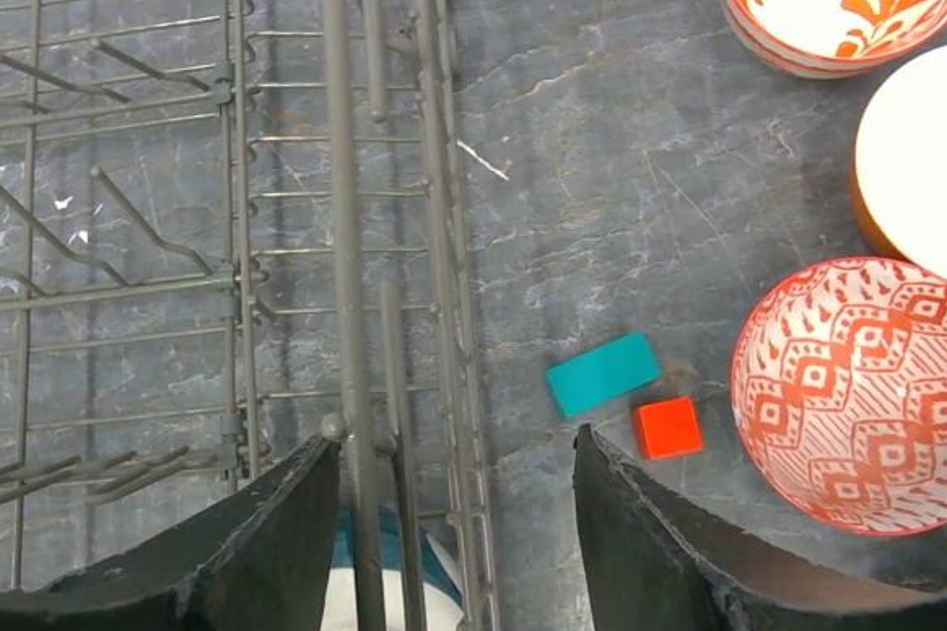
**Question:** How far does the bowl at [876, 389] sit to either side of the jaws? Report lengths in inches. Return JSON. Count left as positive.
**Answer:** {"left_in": -7.8}

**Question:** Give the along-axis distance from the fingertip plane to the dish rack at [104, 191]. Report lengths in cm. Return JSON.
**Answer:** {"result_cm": 25.0}

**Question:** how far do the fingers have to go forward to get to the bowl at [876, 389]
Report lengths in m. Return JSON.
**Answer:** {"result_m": 0.122}

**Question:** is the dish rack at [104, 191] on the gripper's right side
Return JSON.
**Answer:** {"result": false}

